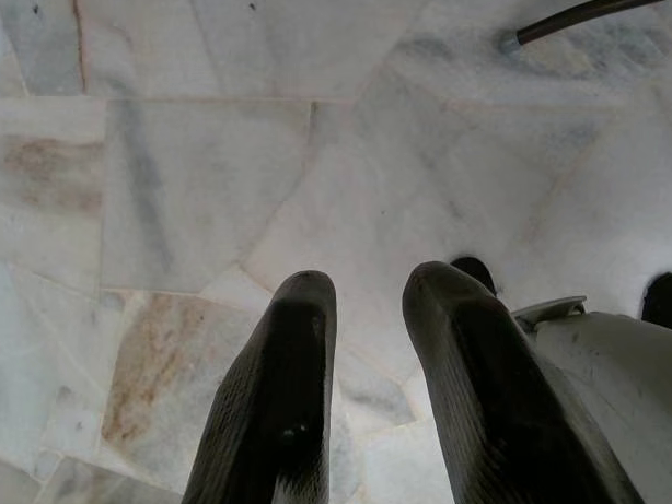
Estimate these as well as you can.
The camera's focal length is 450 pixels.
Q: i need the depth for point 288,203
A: about 72.6 cm
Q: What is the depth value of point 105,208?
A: about 78.4 cm
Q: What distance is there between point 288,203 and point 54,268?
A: about 44.8 cm
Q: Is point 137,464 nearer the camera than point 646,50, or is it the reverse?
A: point 646,50
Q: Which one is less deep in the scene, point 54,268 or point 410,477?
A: point 410,477
